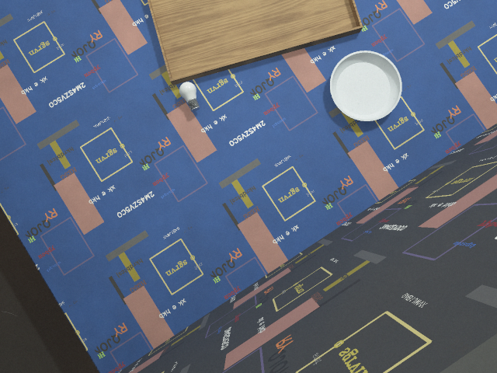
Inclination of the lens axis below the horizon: 86 deg
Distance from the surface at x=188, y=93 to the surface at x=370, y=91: 21.8 centimetres
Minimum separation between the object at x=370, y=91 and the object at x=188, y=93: 15.5 centimetres
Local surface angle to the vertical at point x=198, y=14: 90 deg
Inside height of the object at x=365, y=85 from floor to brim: 1.1 centimetres
